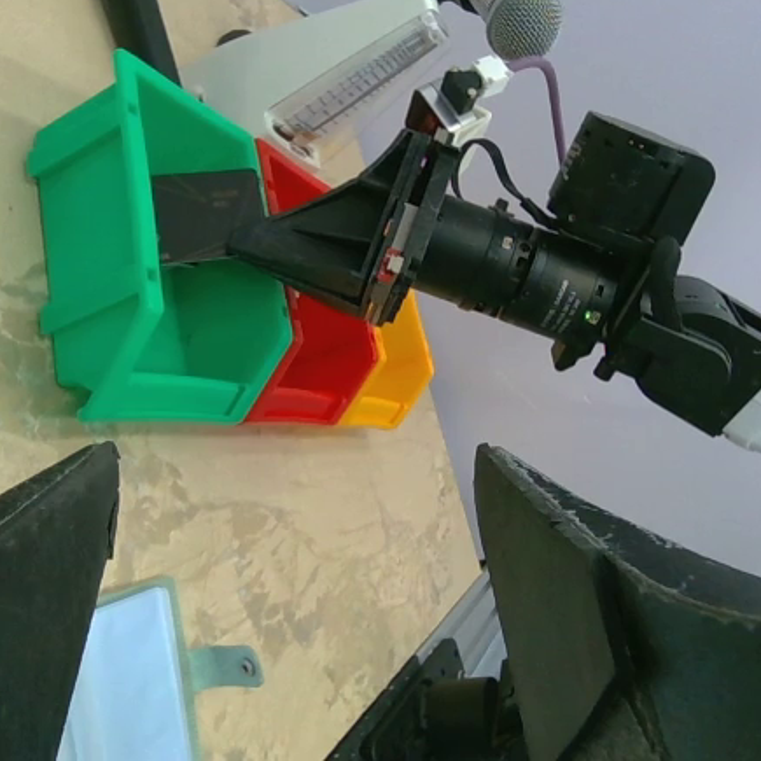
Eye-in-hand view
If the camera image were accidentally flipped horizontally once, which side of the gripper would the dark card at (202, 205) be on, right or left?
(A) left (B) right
B
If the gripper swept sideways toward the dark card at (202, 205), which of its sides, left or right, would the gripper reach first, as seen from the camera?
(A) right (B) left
A
